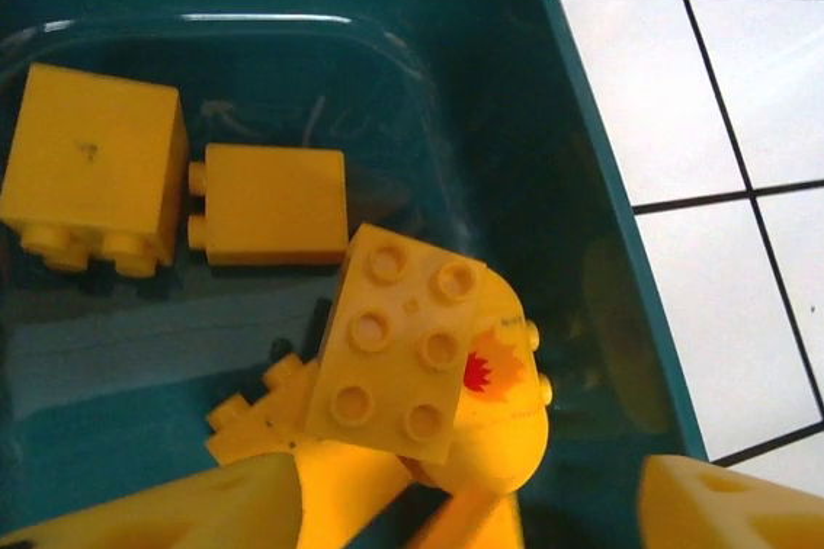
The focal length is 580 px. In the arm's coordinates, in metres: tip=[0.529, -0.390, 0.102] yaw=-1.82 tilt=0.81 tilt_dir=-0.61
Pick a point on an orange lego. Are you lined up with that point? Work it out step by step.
Orange lego: at (98, 154)
Spot straight below the gripper: (396, 469)
Offset right in the picture ≈ -0.075 m
Offset up in the picture ≈ 0.070 m
Picture right, in the arm's axes = (cos(yaw), sin(yaw)) = (cos(-1.82), sin(-1.82)) = (-0.247, -0.969)
Picture up, in the arm's axes = (-sin(yaw), cos(yaw)) = (0.969, -0.247)
Move = offset right * picture right + offset up * picture up = -0.075 * (-0.247, -0.969) + 0.070 * (0.969, -0.247) = (0.086, 0.055) m
New position = tip + move = (0.529, -0.390) + (0.086, 0.055) = (0.615, -0.335) m
Distance to move = sqrt(0.086^2 + 0.055^2) = 0.102 m
Lined up (within 0.02 m)? 0.102 >= 0.02, so no
